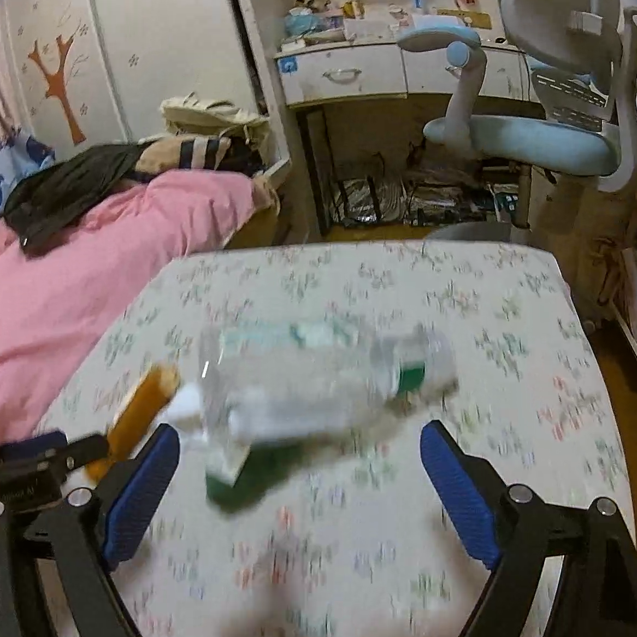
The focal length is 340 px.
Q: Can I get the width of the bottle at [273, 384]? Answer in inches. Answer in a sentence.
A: The width across the bottle at [273, 384] works out to 2.6 in.
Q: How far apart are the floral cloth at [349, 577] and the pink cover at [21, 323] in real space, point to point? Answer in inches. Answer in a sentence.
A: The vector from the floral cloth at [349, 577] to the pink cover at [21, 323] has a length of 17.7 in.
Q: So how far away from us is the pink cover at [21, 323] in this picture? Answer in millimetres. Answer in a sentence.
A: From where the picture was taken, the pink cover at [21, 323] is about 326 mm away.
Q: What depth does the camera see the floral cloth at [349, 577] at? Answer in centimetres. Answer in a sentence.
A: From where the picture was taken, the floral cloth at [349, 577] is about 14.3 cm away.
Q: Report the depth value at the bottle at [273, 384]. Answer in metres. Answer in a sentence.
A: The bottle at [273, 384] lies at roughly 0.173 m from the camera.
